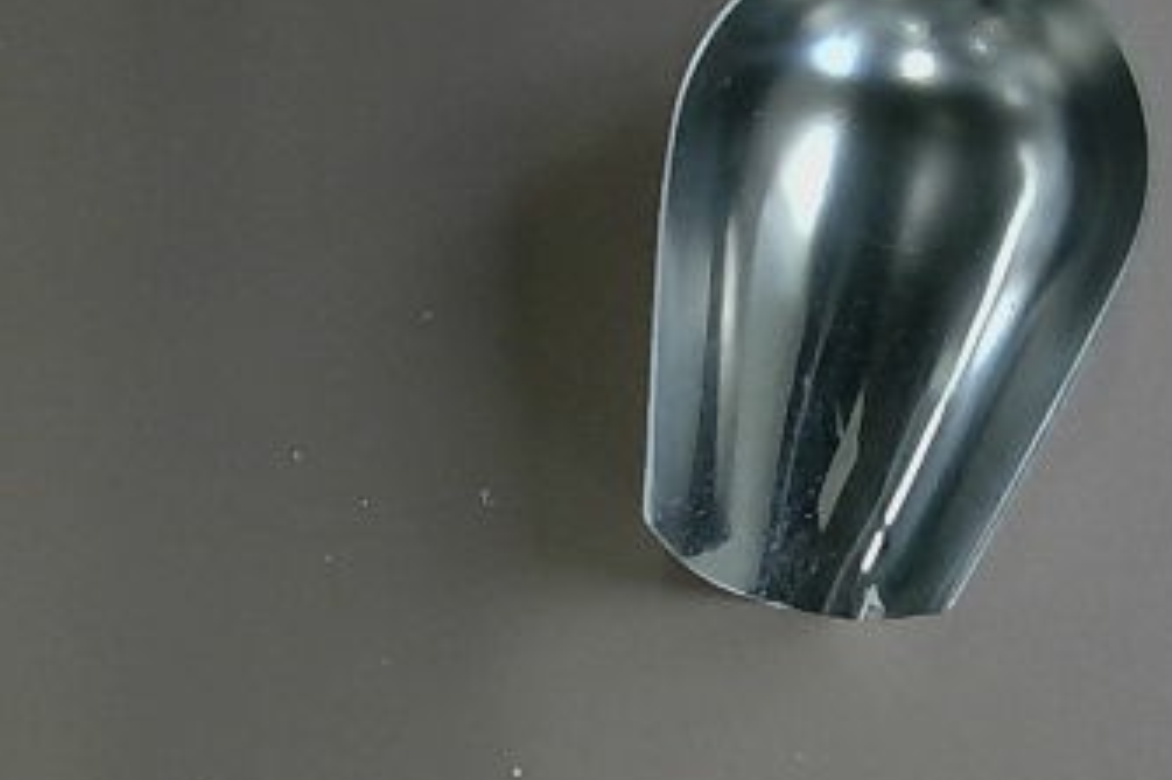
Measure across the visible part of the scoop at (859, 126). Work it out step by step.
True span ≈ 9.7 cm
Endpoints: (675, 107), (1145, 156)
Span in the image = √((1145 − 675)² + (156 − 107)²) = 473 px
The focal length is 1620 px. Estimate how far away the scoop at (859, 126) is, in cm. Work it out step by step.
Depth = focal length × true span ÷ span in the image = 1620 × 9.7 ÷ 473 = 33.2 cm
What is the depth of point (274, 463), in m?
0.371
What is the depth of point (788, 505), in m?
0.358
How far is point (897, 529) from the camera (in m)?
0.351
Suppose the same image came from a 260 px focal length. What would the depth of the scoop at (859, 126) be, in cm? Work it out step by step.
Depth = focal length × true span ÷ span in the image = 260 × 9.7 ÷ 473 = 5.3 cm
